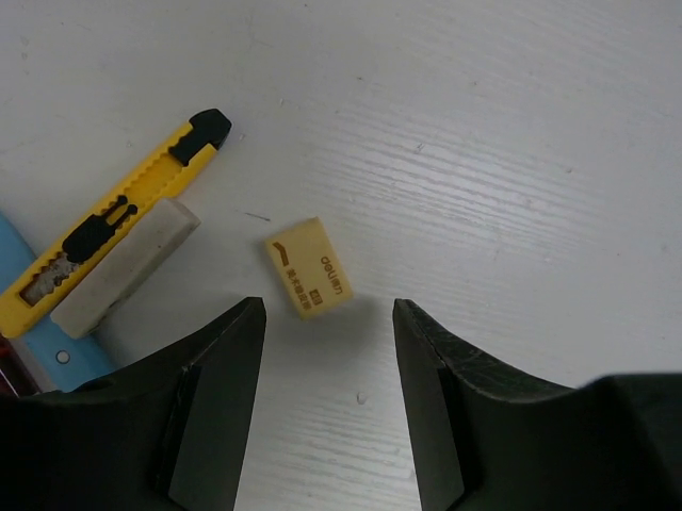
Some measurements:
distance from camera to the spot at (152, 490): 2.7 inches
camera range to the spot at (367, 425): 6.6 inches
nearest pick (the spot at (319, 67), the spot at (606, 367)): the spot at (319, 67)
